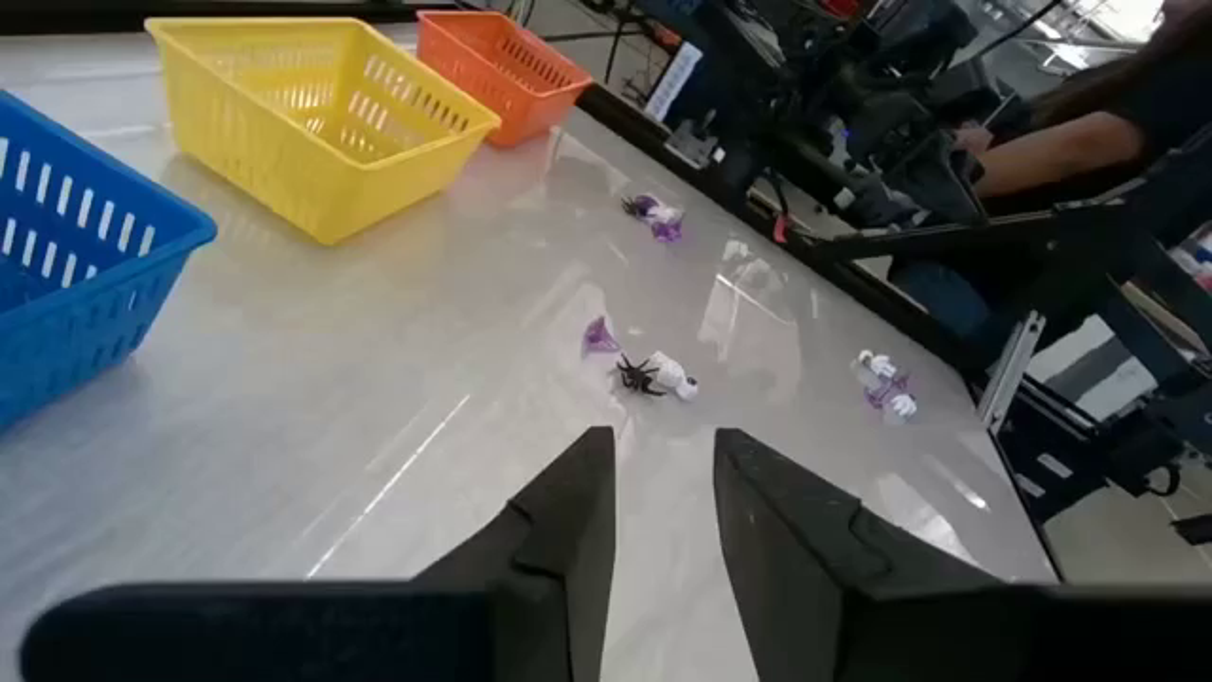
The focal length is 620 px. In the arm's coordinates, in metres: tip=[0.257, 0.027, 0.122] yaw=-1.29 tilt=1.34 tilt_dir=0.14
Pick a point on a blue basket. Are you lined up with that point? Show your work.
Blue basket: at (103, 235)
Where the gripper would land, going straight down: below the image
Offset right in the image ≈ -0.151 m
Offset up in the image ≈ 0.105 m
Image right, in the arm's axes = (cos(yaw), sin(yaw)) = (cos(-1.29), sin(-1.29)) = (0.277, -0.961)
Image up, in the arm's axes = (-sin(yaw), cos(yaw)) = (0.961, 0.277)
Move = offset right × image right + offset up × image up = -0.151 × (0.277, -0.961) + 0.105 × (0.961, 0.277) = (0.059, 0.174) m
Target = tip + move = (0.257, 0.027) + (0.059, 0.174) = (0.316, 0.201) m
Length of the move = √(0.059² + 0.174²) = 0.184 m
Lined up (within 0.02 m)? 0.184 ≥ 0.02, so no
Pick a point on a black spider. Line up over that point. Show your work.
Black spider: at (637, 377)
Where the gripper would land, going straight down: below the image
Offset right in the image ≈ 0.076 m
Offset up in the image ≈ 0.205 m
Image right, in the arm's axes = (cos(yaw), sin(yaw)) = (cos(-1.29), sin(-1.29)) = (0.277, -0.961)
Image up, in the arm's axes = (-sin(yaw), cos(yaw)) = (0.961, 0.277)
Move = offset right × image right + offset up × image up = 0.076 × (0.277, -0.961) + 0.205 × (0.961, 0.277) = (0.218, -0.016) m
Target = tip + move = (0.257, 0.027) + (0.218, -0.016) = (0.475, 0.011) m
Length of the move = √(0.218² + (-0.016)²) = 0.219 m
Lined up to begin with (within 0.02 m)? 0.219 ≥ 0.02, so no
